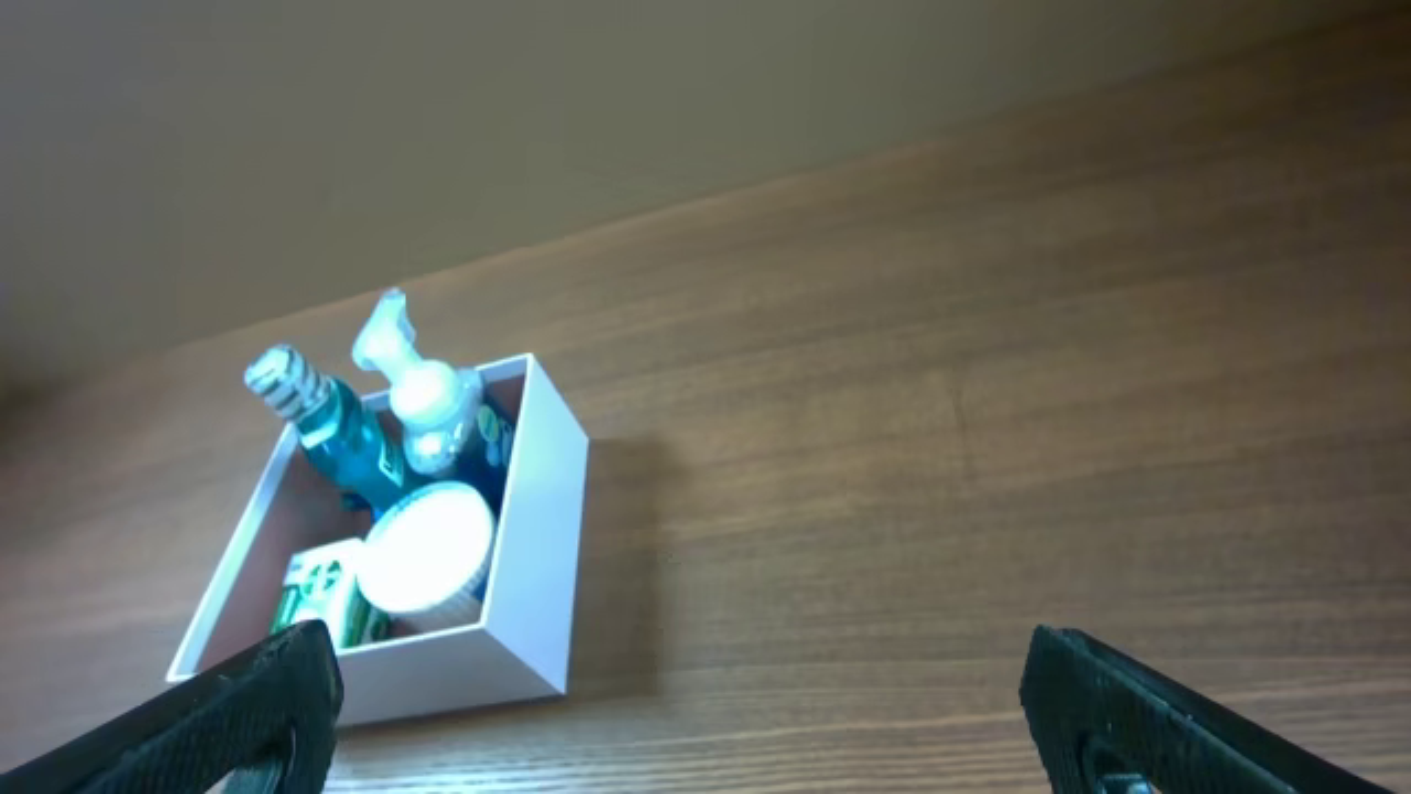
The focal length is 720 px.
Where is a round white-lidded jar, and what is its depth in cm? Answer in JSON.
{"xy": [424, 570], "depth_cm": 38.9}
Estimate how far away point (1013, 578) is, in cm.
37.0
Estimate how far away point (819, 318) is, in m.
0.543
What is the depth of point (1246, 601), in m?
0.330
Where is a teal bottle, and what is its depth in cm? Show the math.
Pixel: (349, 451)
Endpoints: (270, 351), (395, 502)
Apparent span = sqrt((395 - 270)**2 + (502 - 351)**2) = 196 px
Real span ~ 11.2 cm
Depth = focal length * real span / apparent span = 720 * 11.2 / 196 = 41.1 cm
